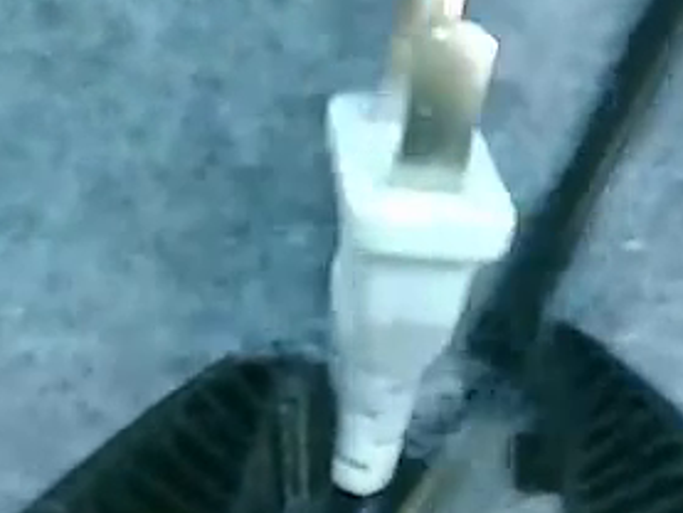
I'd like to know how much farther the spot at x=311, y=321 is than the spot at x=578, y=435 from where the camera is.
21 mm

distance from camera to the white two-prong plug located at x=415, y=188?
102 mm

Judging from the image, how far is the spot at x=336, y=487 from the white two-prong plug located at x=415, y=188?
46 mm

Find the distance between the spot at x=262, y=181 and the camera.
119 mm

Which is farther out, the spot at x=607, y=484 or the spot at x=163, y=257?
The spot at x=163, y=257

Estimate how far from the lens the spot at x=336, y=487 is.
133 mm

